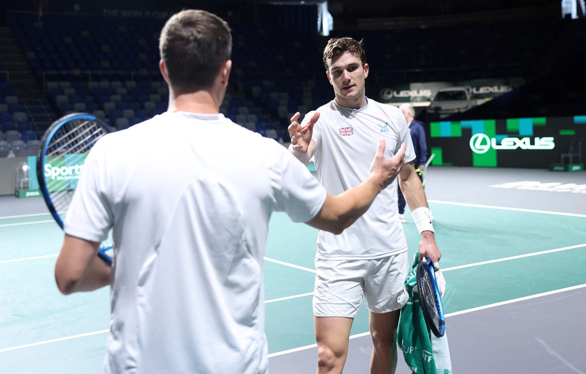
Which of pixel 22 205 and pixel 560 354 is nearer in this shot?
pixel 560 354

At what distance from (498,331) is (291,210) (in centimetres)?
351

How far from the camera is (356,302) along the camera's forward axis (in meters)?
3.48

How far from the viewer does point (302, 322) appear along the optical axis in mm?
5414

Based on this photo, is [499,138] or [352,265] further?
[499,138]

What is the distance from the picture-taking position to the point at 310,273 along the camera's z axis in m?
7.17

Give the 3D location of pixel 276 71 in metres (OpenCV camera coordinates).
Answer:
(-0.62, -4.35, 25.95)

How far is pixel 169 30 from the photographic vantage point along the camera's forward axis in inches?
70.7

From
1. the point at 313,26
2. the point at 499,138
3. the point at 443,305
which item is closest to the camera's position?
the point at 443,305

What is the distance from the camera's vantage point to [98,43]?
76.3 ft

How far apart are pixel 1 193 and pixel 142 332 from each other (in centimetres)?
1524

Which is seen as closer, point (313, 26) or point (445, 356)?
point (445, 356)

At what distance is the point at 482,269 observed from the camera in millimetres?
7117

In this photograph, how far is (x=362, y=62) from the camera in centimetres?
366

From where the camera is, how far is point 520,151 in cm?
1923

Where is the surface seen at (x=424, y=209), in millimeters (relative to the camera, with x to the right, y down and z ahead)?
(698, 120, 3652)

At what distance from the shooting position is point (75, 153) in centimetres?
288

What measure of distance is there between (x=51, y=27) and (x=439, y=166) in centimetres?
1362

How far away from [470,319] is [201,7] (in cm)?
2443

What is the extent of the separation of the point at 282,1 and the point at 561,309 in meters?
26.2

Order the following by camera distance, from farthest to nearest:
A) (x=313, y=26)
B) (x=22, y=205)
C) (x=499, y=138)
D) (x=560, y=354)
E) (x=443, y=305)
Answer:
1. (x=313, y=26)
2. (x=499, y=138)
3. (x=22, y=205)
4. (x=443, y=305)
5. (x=560, y=354)

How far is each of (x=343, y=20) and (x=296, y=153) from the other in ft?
95.0

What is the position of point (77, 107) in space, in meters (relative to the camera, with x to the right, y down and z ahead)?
(-5.99, -2.21, 19.17)
